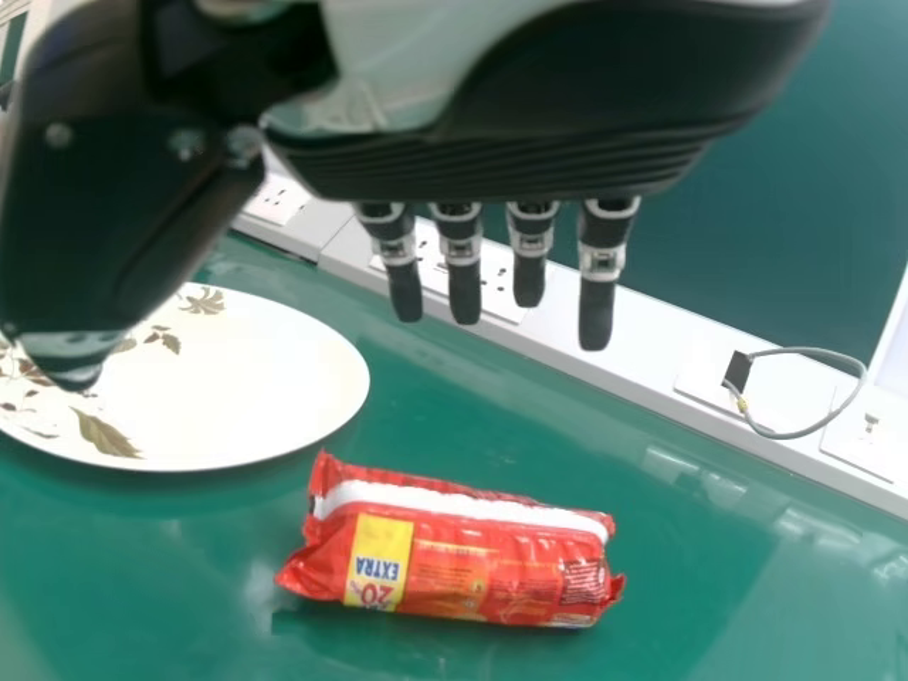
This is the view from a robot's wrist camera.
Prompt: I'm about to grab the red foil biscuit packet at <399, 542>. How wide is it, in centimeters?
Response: 6 cm

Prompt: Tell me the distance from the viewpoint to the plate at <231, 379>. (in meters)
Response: 0.36 m

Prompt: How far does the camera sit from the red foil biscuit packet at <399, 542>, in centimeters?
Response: 20 cm

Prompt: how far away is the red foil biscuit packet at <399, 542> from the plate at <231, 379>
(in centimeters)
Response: 22 cm

